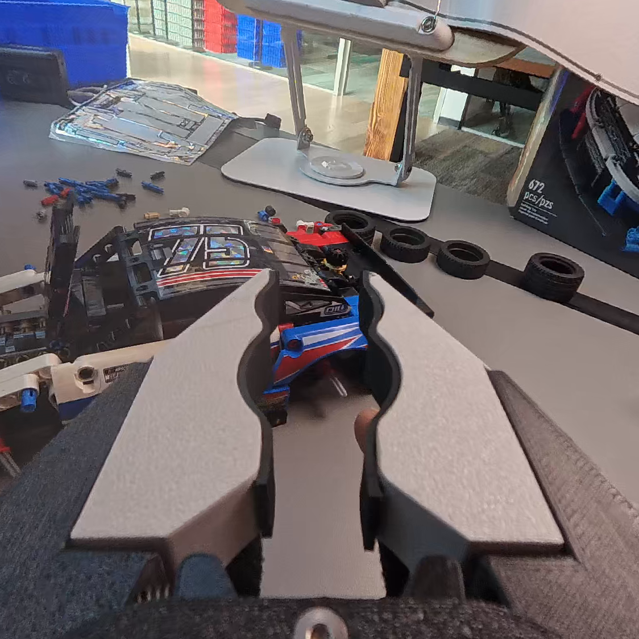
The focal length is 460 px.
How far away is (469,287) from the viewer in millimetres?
367

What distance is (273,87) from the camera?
392.7 cm

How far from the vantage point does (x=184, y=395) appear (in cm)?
8.7

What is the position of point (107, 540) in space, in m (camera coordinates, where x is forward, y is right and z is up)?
(0.063, -0.029, -0.030)

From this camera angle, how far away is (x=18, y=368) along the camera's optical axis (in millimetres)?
186

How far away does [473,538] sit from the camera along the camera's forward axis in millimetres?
63

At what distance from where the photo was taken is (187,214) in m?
0.40

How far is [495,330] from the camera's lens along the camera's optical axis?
0.32 m

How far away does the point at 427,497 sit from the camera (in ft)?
0.23

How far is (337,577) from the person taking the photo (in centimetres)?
17.8
